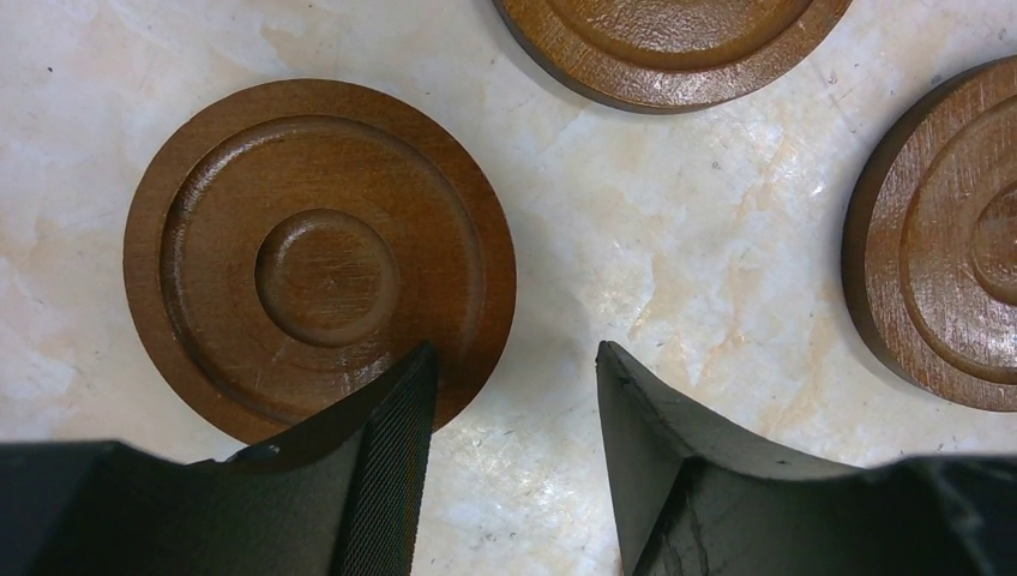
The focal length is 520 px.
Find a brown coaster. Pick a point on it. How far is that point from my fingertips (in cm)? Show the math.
Where the fingertips would meet: pixel (517, 355), depth ≈ 14.9 cm
Brown coaster: pixel (319, 243), depth ≈ 14.8 cm
Forward = object depth - fingertip depth = 14.8 - 14.9 = -0.1 cm
Right of the fingertips ≈ -5.7 cm
Down from the fingertips ≈ -3.2 cm
Total distance = sqrt(forward^2 + right^2 + down^2) = sqrt((-0.1)^2 + (-5.7)^2 + (-3.2)^2) = 6.5 cm
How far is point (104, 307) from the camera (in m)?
0.15
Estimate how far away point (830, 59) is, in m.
0.15
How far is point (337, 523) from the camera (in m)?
0.06
